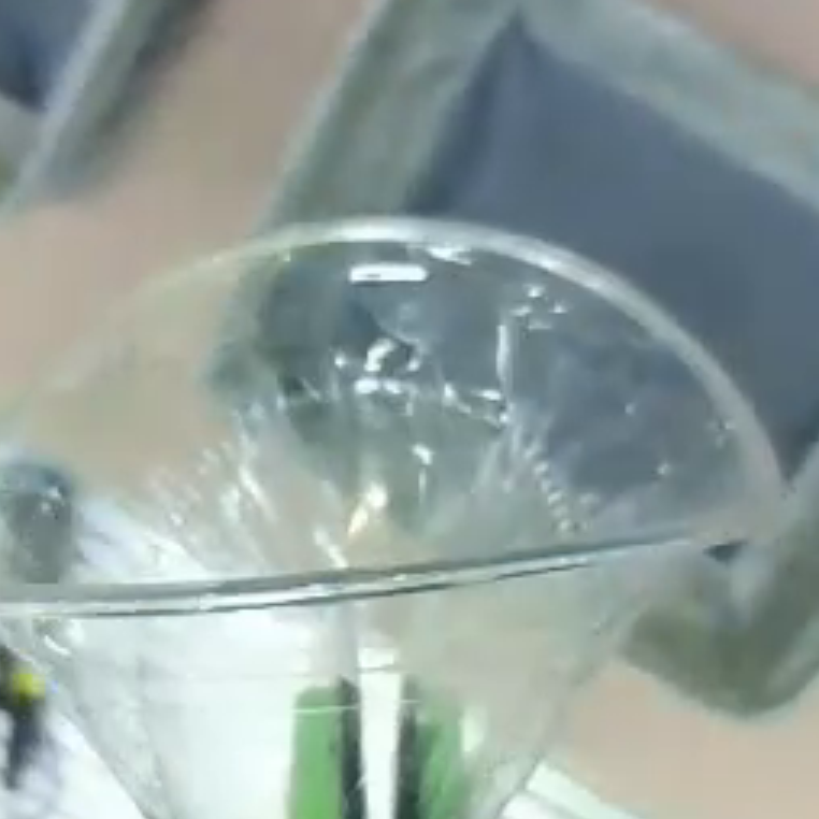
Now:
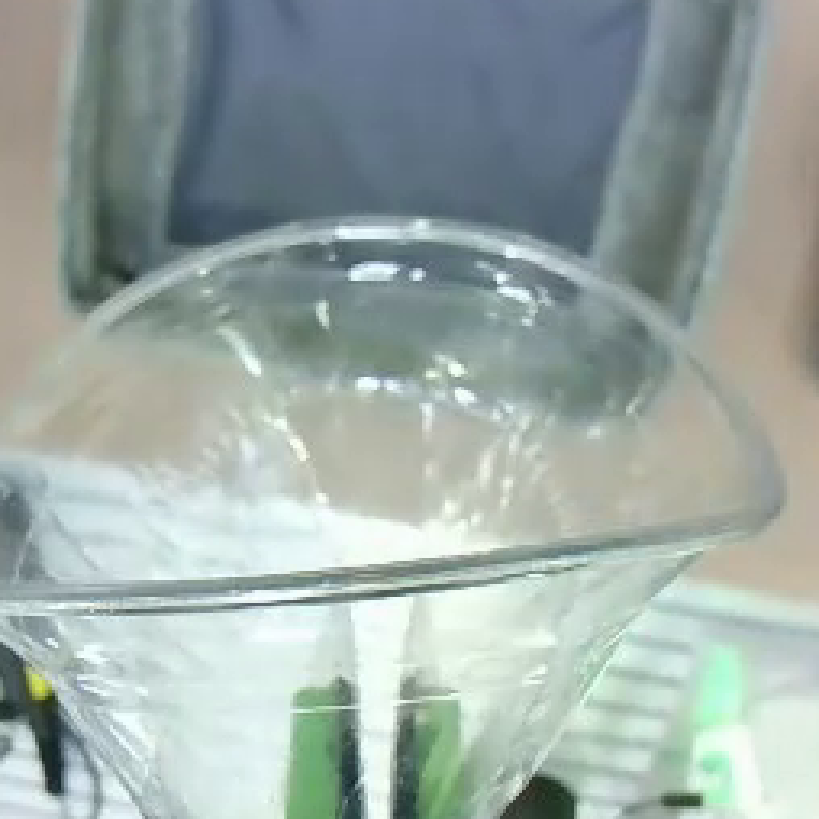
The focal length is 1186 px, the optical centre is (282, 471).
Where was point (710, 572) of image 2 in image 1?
out of view
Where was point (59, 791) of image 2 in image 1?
[14, 786]
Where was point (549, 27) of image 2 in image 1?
[818, 275]
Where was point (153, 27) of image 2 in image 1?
[403, 110]
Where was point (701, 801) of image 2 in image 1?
out of view
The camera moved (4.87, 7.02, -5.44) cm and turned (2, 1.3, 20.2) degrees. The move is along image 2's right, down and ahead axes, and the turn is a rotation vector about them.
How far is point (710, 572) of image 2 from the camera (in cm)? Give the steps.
Match in image 1: out of view, so can't triangulate
Estimated depth ≈ 62.7 cm
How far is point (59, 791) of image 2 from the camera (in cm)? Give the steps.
Match in image 1: (14, 786)
Lens distortion: too large to triangulate
Estimated depth ≈ 90.1 cm
